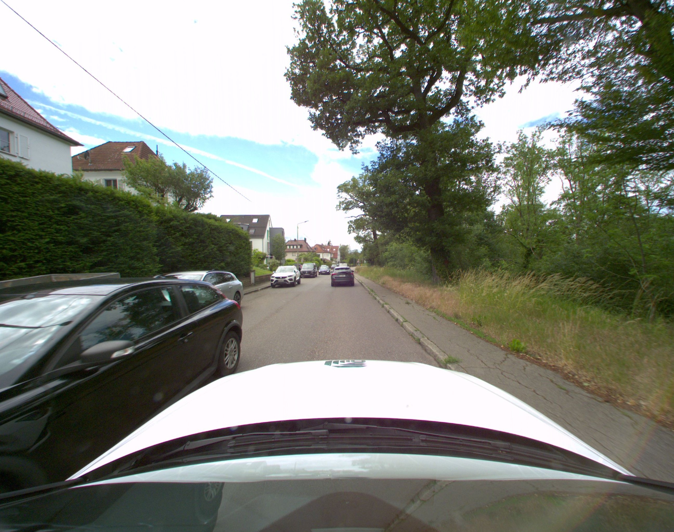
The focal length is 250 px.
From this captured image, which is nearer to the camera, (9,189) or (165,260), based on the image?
(9,189)

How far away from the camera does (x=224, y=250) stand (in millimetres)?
15088

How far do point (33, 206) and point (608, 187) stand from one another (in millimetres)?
15385

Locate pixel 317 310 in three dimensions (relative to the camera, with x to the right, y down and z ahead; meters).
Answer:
(-0.87, 1.63, 9.13)

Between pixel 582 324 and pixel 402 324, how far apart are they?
346 centimetres

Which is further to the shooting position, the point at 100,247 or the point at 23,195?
the point at 100,247

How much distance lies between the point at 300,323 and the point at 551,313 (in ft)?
19.8

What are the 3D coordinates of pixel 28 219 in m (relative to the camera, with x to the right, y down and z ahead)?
(-6.97, -1.00, 5.61)

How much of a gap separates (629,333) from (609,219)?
20.7 ft

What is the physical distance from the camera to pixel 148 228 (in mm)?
9015

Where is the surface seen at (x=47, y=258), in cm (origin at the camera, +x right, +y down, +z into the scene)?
(-695, -14, 596)

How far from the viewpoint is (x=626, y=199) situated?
760cm

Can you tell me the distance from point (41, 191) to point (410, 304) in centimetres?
1061

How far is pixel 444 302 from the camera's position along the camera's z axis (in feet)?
25.3

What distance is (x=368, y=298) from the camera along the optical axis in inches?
483

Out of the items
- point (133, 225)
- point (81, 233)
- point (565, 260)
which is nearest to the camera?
point (81, 233)

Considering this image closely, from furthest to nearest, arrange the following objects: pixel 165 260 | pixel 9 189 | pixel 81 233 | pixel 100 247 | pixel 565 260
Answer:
pixel 565 260 → pixel 165 260 → pixel 100 247 → pixel 81 233 → pixel 9 189

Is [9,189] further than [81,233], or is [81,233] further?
[81,233]

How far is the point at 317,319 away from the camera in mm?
7370

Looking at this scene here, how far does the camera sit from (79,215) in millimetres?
6764

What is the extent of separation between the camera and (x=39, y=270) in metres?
5.96

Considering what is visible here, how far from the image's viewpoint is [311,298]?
1262cm

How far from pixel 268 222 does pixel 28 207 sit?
188ft
